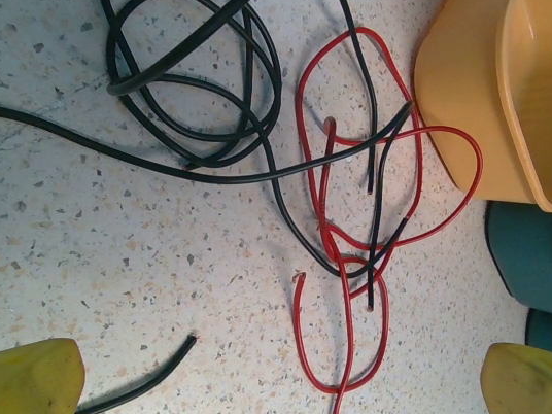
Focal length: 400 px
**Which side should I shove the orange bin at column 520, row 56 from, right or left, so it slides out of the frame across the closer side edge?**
left

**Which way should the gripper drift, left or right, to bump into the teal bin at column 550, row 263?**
right

